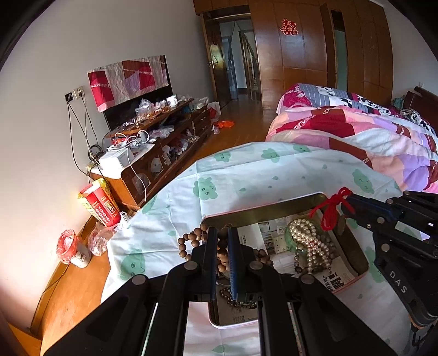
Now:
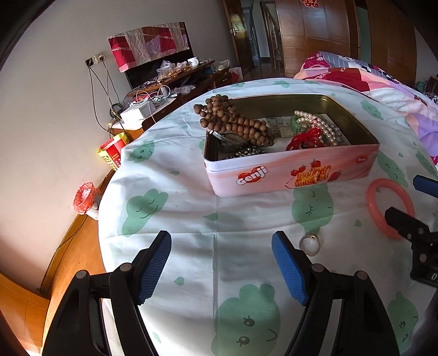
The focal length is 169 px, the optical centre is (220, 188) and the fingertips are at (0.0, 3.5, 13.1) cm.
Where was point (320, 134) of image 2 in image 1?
[316, 257]
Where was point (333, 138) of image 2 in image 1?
[326, 258]
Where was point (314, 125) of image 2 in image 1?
[311, 249]
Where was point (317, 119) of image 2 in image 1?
[314, 240]
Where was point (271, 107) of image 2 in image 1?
[264, 211]
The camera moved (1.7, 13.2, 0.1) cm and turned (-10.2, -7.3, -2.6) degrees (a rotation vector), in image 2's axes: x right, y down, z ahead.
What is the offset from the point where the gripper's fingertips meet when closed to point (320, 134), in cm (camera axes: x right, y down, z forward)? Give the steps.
Match in image 1: (316, 257)
Lens distortion: too large to triangulate
Depth by eye ~ 16.9 cm
Right of the camera ~ 11.9 cm
Down from the camera ~ -6.5 cm
Offset = (right, down, depth) - fingertips = (11.9, -6.5, 16.9) - (0.0, 3.5, 13.1) = (11.9, -10.0, 3.8) cm
Between the fingers? no
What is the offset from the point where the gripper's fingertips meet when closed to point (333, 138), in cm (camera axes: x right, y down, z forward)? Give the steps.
Match in image 1: (326, 258)
Lens distortion: too large to triangulate
Depth by eye ~ 17.2 cm
Right of the camera ~ 14.3 cm
Down from the camera ~ -6.3 cm
Offset = (right, down, depth) - fingertips = (14.3, -6.3, 17.2) - (0.0, 3.5, 13.1) = (14.3, -9.8, 4.1) cm
Between the fingers? no
